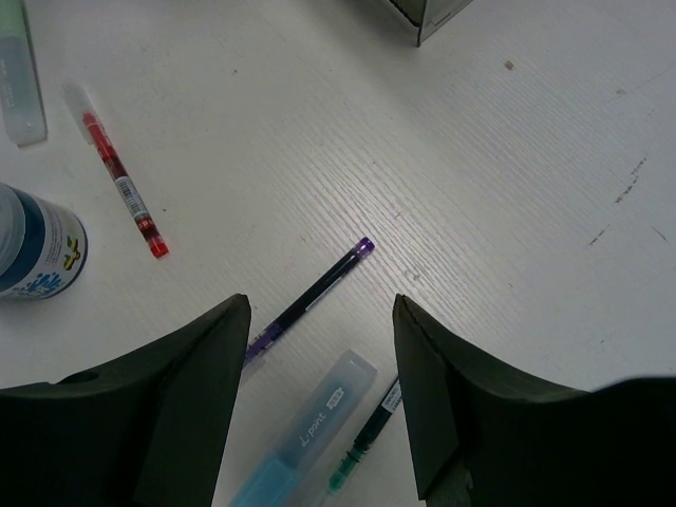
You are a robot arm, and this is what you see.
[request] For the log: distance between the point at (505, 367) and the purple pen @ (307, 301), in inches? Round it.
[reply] about 7 inches
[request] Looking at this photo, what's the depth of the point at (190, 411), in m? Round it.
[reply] about 0.09 metres
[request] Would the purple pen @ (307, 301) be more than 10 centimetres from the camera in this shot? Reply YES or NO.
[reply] YES
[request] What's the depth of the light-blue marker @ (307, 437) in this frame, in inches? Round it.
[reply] about 9 inches
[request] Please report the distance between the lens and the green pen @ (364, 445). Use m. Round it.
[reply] about 0.24 metres
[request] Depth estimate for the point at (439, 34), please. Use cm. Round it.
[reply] about 28 centimetres
